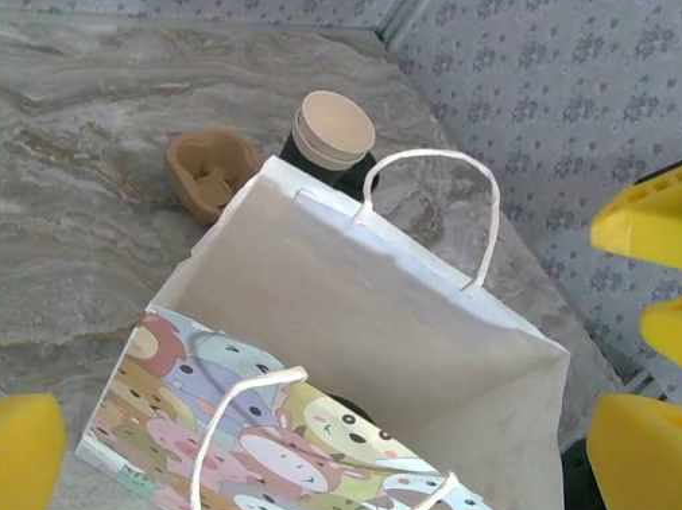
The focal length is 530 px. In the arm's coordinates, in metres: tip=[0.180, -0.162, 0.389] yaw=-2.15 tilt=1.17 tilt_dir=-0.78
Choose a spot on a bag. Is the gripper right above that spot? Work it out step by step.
Bag: at (406, 333)
Where the gripper would land: below the picture
Offset right in the picture ≈ 0.142 m
Offset up in the picture ≈ 0.131 m
Picture right, in the arm's axes = (cos(yaw), sin(yaw)) = (cos(-2.15), sin(-2.15)) = (-0.547, -0.837)
Picture up, in the arm's axes = (-sin(yaw), cos(yaw)) = (0.837, -0.547)
Move = offset right · picture right + offset up · picture up = 0.142 · (-0.547, -0.837) + 0.131 · (0.837, -0.547) = (0.032, -0.191) m
New position = tip + move = (0.180, -0.162) + (0.032, -0.191) = (0.212, -0.353) m
Length of the move = √(0.032² + (-0.191)²) = 0.194 m
Lined up (within 0.02 m)? 0.194 ≥ 0.02, so no
